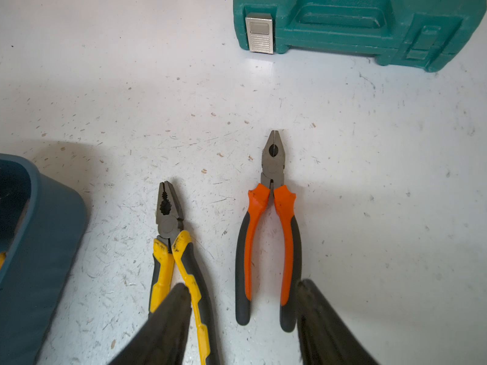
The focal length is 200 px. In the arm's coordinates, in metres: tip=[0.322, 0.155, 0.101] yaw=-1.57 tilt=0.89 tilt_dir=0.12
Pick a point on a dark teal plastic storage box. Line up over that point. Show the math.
Dark teal plastic storage box: pixel (4, 340)
Where the gripper would land: (261, 287)
Gap right in the picture ≈ -0.186 m
Gap up in the picture ≈ -0.033 m
Picture right, in the arm's axes = (cos(yaw), sin(yaw)) = (cos(-1.57), sin(-1.57)) = (0.001, -1.000)
Picture up, in the arm's axes = (-sin(yaw), cos(yaw)) = (1.000, 0.001)
Move = gap right × picture right + gap up × picture up = -0.186 × (0.001, -1.000) + (-0.033) × (1.000, 0.001) = (-0.033, 0.186) m
Target = tip + move = (0.322, 0.155) + (-0.033, 0.186) = (0.289, 0.341) m
Length of the move = √((-0.033)² + 0.186²) = 0.189 m
Lined up to begin with (within 0.02 m)? 0.189 ≥ 0.02, so no
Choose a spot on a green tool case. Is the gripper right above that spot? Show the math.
Green tool case: pixel (416, 33)
Where the gripper would land: (261, 287)
Gap right in the picture ≈ 0.163 m
Gap up in the picture ≈ 0.215 m
Picture right, in the arm's axes = (cos(yaw), sin(yaw)) = (cos(-1.57), sin(-1.57)) = (0.001, -1.000)
Picture up, in the arm's axes = (-sin(yaw), cos(yaw)) = (1.000, 0.001)
Move = gap right × picture right + gap up × picture up = 0.163 × (0.001, -1.000) + 0.215 × (1.000, 0.001) = (0.215, -0.163) m
Target = tip + move = (0.322, 0.155) + (0.215, -0.163) = (0.537, -0.008) m
Length of the move = √(0.215² + (-0.163)²) = 0.270 m
Lined up (within 0.02 m)? 0.270 ≥ 0.02, so no
